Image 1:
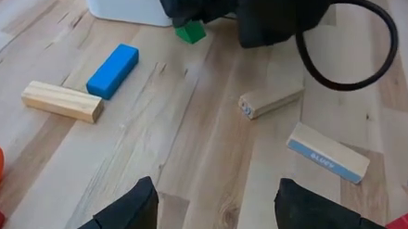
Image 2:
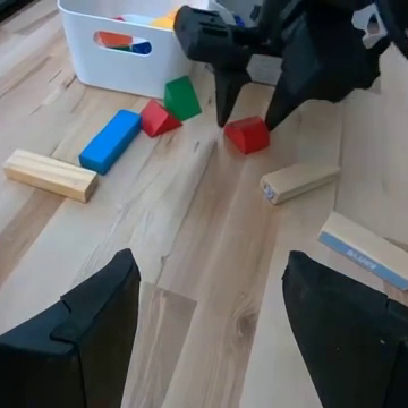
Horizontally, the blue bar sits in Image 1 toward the left.
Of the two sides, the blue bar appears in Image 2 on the left.
